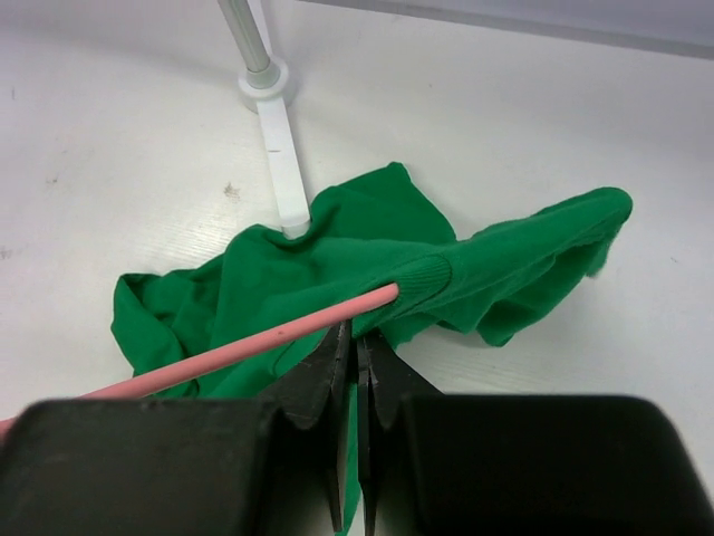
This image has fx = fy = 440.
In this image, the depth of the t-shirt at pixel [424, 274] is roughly 5.5 inches.
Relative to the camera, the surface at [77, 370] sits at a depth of 16.0 inches.
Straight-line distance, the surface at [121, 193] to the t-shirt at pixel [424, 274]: 16.7 inches.
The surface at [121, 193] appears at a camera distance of 18.1 inches.
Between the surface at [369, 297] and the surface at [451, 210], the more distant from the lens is the surface at [451, 210].
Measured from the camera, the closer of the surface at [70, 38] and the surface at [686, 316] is the surface at [686, 316].
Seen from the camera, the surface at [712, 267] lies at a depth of 16.1 inches.
